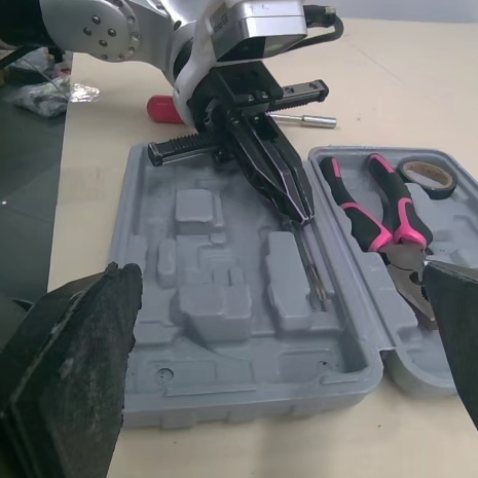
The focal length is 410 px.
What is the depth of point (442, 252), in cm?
23.9
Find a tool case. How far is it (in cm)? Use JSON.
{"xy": [236, 346], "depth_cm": 17.8}
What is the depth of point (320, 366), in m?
0.175
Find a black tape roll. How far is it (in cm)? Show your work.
Location: (412, 169)
Edges: (400, 164), (452, 190)
Apparent size = √((452 − 400)² + (190 − 164)²) = 58 px
Real size ≈ 4.3 cm
Distance = focal length × real size / apparent size = 410 × 4.3 / 58 = 30.4 cm
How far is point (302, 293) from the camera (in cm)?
20.0
